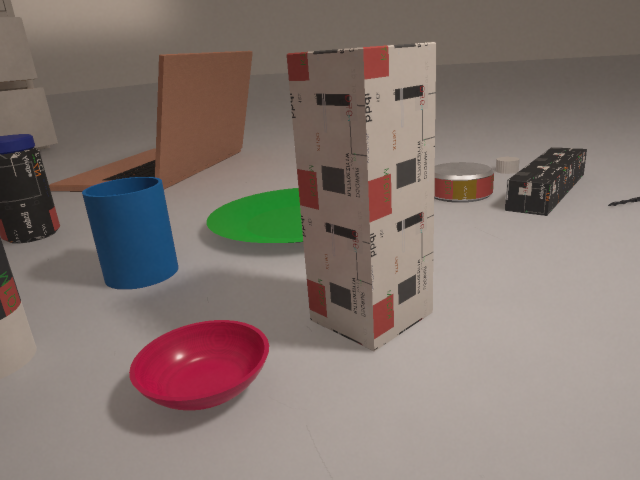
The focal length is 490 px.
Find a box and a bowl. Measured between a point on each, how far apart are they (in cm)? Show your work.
Box: pixel (366, 185), depth ≈ 28.8 cm
Bowl: pixel (200, 364), depth ≈ 32.3 cm
Gap across the image ≈ 15.7 cm
Depth gap = 32.3 − 28.8 = 3.5 cm
Distance = √(gap across the image² + depth gap²) = √(15.7² + 3.5²) = 16.1 cm
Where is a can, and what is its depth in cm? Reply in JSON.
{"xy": [463, 182], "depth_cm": 60.8}
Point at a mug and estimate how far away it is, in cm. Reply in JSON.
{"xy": [131, 232], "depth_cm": 43.2}
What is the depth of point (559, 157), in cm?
64.9
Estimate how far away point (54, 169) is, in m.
1.04
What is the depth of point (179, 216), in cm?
65.3
